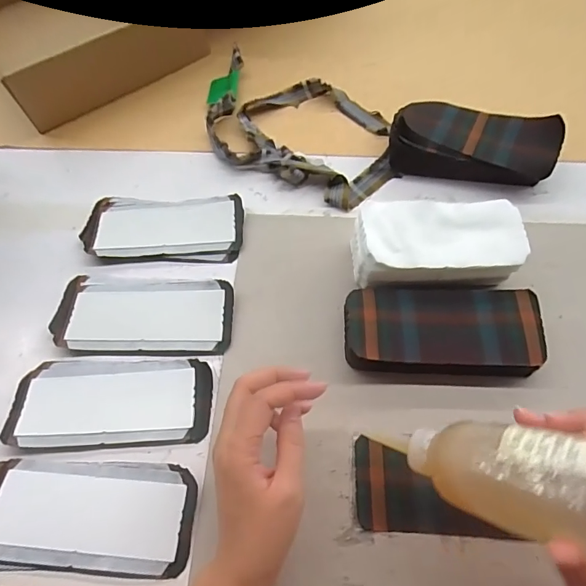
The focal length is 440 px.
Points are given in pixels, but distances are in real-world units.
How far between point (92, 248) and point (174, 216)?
92mm

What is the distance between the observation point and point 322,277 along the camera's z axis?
1.473 ft

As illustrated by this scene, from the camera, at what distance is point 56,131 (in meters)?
0.576

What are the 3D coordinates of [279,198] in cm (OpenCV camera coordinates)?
(-1.5, -10.8, 49.9)

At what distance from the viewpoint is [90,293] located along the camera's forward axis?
440 millimetres

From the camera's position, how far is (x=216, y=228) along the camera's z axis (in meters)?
0.473

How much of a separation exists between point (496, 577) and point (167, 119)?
1.978ft

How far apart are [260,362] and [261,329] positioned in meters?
0.034

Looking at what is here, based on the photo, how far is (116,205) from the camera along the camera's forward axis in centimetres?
49.8

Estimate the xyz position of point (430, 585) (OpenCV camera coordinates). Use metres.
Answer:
(0.100, 0.212, 0.316)

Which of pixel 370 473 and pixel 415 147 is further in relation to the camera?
pixel 415 147

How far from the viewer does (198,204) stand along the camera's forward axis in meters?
0.486

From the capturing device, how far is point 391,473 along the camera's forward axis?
1.158ft

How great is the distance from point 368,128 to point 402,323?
27.6cm

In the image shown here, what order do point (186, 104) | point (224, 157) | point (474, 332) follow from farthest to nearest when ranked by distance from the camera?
point (186, 104) > point (224, 157) > point (474, 332)

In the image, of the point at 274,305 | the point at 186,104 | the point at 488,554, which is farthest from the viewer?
the point at 186,104

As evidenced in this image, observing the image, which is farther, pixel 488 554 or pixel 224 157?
pixel 224 157

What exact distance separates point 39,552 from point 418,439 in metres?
0.292

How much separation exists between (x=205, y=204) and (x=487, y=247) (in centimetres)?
29.3

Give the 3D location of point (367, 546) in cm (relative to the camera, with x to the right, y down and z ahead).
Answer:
(5.6, 19.2, 32.9)

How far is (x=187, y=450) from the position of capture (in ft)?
1.201

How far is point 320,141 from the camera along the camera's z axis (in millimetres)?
534

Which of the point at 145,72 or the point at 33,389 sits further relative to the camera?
the point at 145,72
